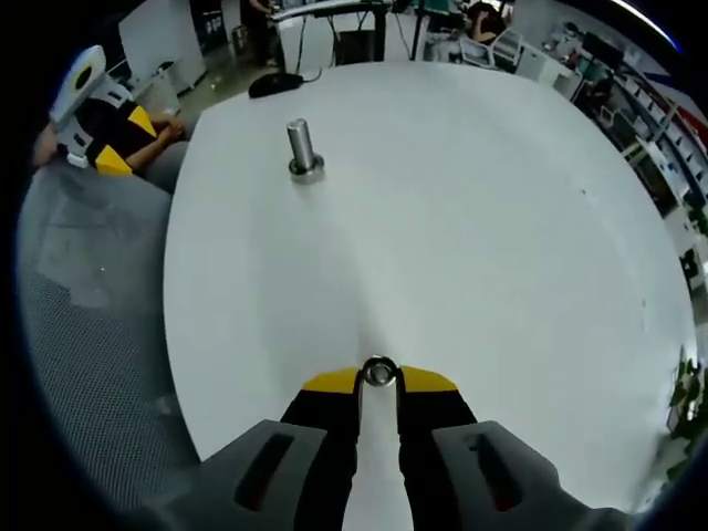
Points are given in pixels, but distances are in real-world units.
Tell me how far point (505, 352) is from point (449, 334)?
0.05 metres

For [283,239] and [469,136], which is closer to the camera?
[283,239]

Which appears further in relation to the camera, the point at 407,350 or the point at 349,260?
the point at 349,260

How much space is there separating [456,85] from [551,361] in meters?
0.50

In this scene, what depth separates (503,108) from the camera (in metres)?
0.33

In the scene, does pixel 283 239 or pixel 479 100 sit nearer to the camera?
pixel 283 239

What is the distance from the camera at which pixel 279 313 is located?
0.17 m

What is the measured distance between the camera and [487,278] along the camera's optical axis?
7.41 inches

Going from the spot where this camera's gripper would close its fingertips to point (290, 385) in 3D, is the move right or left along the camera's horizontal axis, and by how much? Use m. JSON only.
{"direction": "left", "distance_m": 0.071}

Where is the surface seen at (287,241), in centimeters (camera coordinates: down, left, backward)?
(-2.1, 7.5, -20.0)

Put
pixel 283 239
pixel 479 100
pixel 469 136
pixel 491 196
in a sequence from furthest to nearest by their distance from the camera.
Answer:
1. pixel 479 100
2. pixel 469 136
3. pixel 491 196
4. pixel 283 239

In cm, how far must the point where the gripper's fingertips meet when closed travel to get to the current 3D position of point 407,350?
4.1

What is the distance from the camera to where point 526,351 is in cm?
16.1

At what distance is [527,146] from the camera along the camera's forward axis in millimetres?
278

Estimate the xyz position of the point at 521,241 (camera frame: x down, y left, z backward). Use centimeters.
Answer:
(-2.4, -15.5, -20.5)

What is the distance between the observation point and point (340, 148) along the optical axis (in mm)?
251

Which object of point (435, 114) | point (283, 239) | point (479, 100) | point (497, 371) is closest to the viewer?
point (497, 371)

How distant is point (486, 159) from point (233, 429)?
394 millimetres

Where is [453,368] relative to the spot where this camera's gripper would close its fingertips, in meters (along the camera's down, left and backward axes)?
(0.024, -0.051, -0.030)

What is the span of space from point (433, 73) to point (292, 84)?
30.6 centimetres

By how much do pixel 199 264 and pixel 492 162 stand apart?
0.36 m

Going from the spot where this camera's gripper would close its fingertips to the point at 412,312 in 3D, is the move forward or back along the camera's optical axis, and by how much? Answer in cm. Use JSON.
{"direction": "forward", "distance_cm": 4.8}

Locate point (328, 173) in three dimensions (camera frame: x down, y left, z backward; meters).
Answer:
(-0.097, 0.045, -0.234)

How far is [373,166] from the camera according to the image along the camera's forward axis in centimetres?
23.8

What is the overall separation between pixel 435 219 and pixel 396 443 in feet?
0.64

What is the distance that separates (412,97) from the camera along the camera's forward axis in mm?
314

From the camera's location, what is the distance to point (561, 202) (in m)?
0.23
